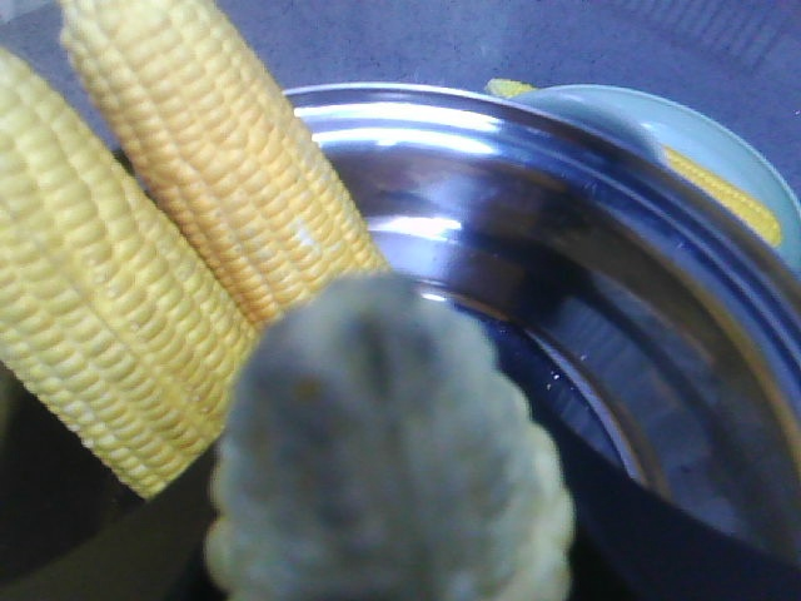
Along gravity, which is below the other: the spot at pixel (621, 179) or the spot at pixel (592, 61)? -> The spot at pixel (592, 61).
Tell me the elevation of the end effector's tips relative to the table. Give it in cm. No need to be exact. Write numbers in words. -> Sixteen centimetres.
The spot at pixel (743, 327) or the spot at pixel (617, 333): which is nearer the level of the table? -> The spot at pixel (617, 333).
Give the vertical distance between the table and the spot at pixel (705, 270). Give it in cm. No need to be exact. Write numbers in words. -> Thirteen centimetres.
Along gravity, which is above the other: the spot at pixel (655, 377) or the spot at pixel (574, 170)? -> The spot at pixel (574, 170).
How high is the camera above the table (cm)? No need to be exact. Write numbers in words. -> Twenty-eight centimetres.
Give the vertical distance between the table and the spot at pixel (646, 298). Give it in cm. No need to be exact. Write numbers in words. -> Eleven centimetres.
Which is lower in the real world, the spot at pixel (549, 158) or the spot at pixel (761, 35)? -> The spot at pixel (761, 35).
